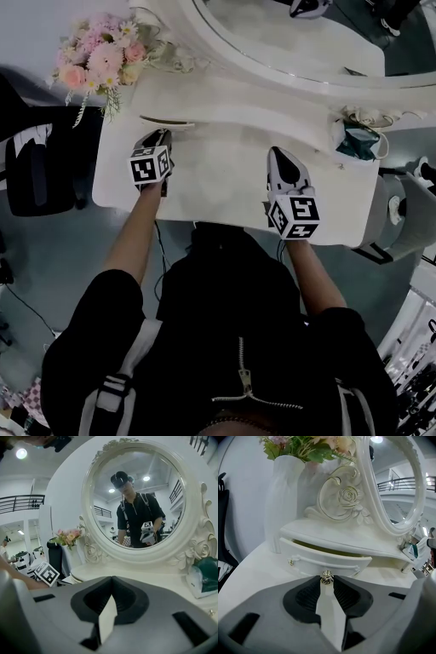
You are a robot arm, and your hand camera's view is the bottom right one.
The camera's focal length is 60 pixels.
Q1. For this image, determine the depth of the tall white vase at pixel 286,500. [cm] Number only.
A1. 10.9

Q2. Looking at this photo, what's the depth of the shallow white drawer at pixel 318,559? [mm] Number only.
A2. 98

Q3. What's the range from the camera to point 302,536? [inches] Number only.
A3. 3.8

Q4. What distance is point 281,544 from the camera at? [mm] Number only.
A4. 99

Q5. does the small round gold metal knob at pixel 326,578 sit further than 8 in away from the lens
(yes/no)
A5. No.

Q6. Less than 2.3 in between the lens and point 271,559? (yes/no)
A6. No.

